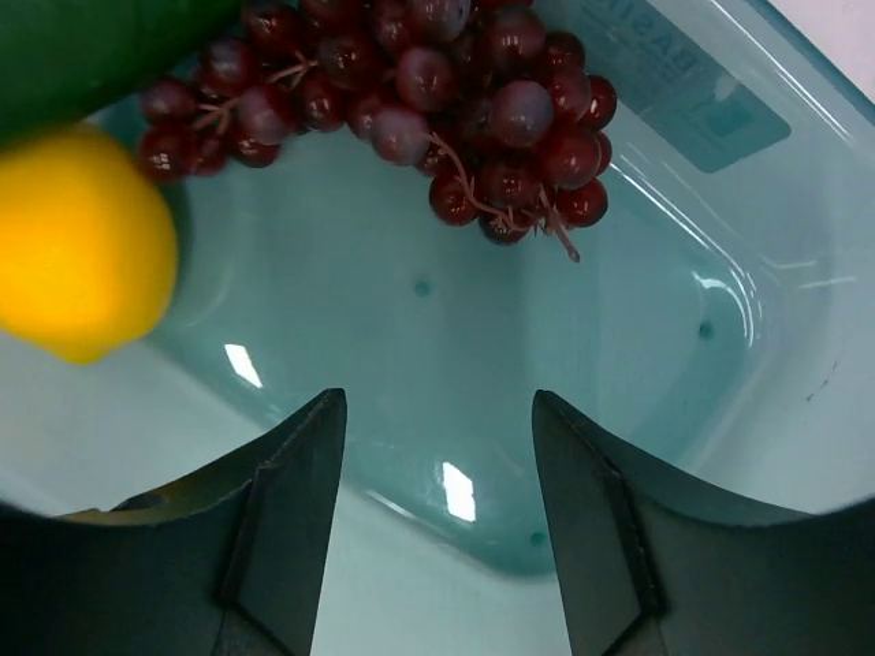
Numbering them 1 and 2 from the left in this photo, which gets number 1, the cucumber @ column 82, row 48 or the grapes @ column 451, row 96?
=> the cucumber
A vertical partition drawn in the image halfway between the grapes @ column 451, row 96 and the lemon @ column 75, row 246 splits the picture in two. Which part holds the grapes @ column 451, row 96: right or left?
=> right
